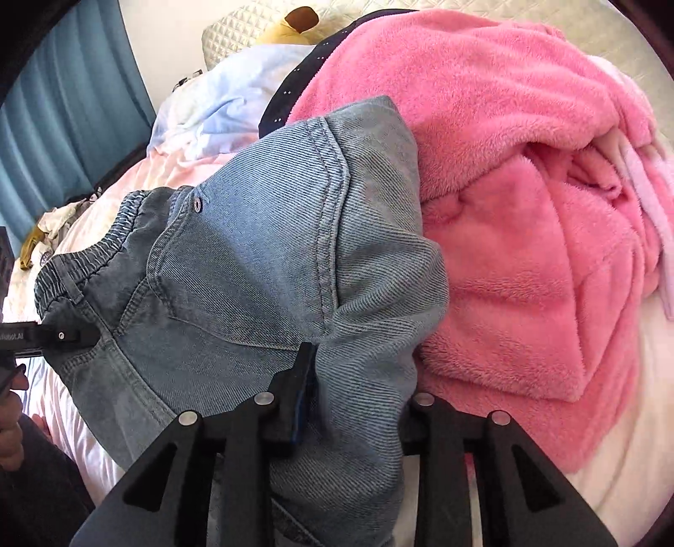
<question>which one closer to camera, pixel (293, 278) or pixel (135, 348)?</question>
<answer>pixel (293, 278)</answer>
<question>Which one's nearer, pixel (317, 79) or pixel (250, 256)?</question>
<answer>pixel (250, 256)</answer>
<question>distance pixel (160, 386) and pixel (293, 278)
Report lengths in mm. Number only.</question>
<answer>110</answer>
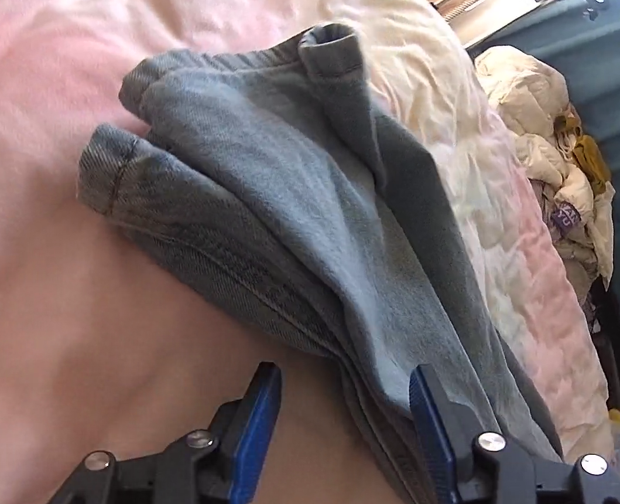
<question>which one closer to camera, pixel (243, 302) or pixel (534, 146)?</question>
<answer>pixel (243, 302)</answer>
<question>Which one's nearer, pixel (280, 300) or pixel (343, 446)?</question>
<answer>pixel (280, 300)</answer>
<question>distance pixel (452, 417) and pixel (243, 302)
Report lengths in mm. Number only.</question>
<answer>80</answer>
